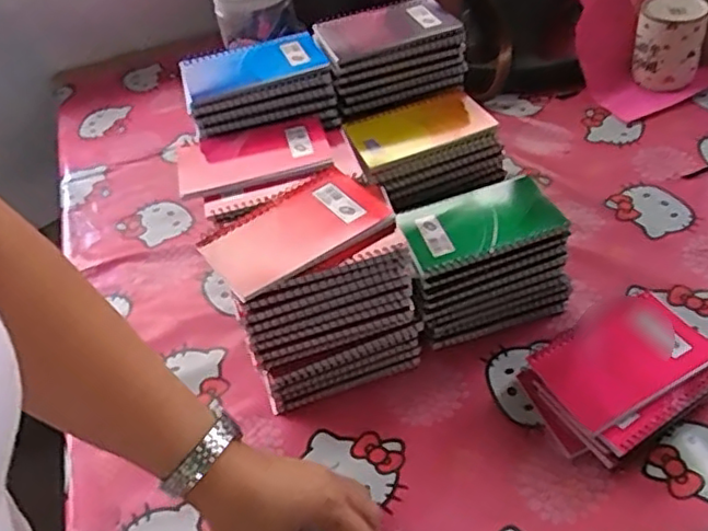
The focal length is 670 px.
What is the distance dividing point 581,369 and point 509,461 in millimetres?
95

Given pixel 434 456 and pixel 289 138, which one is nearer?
pixel 434 456

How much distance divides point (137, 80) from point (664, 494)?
2.932 ft

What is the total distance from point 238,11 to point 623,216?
1.787ft

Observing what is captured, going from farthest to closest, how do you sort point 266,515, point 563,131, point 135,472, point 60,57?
point 60,57 → point 563,131 → point 135,472 → point 266,515

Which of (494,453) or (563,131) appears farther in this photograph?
(563,131)

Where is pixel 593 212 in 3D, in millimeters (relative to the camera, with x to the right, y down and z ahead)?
(249, -55, 681)

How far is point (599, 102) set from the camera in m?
0.84

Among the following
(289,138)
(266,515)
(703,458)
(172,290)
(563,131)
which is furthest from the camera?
(563,131)

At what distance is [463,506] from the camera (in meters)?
0.49

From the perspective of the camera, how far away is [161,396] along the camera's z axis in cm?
42.2

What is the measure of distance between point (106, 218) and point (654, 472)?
630mm

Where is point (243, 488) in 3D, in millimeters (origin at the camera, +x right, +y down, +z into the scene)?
(-68, 139, 424)

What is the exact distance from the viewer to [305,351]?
52.9 centimetres

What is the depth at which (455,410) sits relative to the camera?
54.9 centimetres

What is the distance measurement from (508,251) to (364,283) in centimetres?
12.7

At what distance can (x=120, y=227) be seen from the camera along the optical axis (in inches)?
30.47

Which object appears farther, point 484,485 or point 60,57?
point 60,57

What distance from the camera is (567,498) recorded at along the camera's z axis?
48.5cm

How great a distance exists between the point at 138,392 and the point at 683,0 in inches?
30.02

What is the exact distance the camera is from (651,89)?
83.5cm

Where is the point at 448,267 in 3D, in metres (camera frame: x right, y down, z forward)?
(0.077, 0.002, 0.539)

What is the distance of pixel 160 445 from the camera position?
1.356ft
